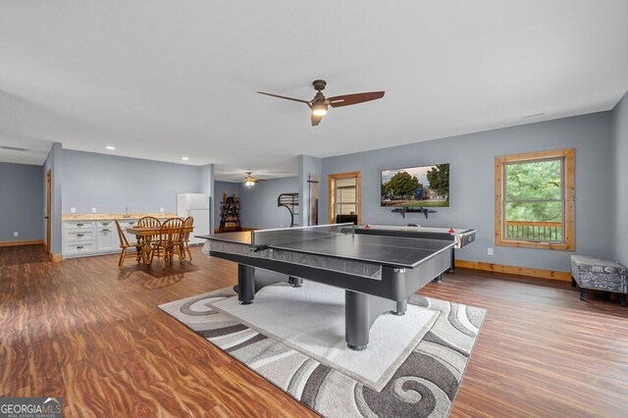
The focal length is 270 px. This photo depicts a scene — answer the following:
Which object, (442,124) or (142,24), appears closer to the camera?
(142,24)

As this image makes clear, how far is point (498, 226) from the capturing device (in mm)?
4695

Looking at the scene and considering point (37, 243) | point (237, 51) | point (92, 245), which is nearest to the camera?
point (237, 51)

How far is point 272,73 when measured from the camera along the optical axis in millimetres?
2760

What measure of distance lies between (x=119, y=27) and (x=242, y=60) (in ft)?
3.09

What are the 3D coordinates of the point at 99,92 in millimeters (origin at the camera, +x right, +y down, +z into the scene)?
(-2521, -1367, 3197)

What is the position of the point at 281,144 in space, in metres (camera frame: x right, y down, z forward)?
(-0.71, -1.39, 5.87)

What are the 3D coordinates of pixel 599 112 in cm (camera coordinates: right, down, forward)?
(412, -140, 393)

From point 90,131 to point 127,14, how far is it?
3951 mm

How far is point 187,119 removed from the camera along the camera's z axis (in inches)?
165

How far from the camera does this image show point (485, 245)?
15.9 feet

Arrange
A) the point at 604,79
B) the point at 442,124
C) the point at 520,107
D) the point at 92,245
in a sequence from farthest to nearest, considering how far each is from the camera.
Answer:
the point at 92,245 > the point at 442,124 > the point at 520,107 > the point at 604,79

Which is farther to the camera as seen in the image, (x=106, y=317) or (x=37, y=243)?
(x=37, y=243)

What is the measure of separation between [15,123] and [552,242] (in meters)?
8.76

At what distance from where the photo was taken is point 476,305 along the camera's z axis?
3092 millimetres

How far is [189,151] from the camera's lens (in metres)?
6.55

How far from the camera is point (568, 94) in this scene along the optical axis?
332 centimetres

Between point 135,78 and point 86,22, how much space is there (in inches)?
34.1

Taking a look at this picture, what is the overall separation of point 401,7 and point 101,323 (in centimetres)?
369

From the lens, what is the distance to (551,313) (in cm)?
287

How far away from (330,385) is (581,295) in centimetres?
352

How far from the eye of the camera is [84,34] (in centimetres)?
215
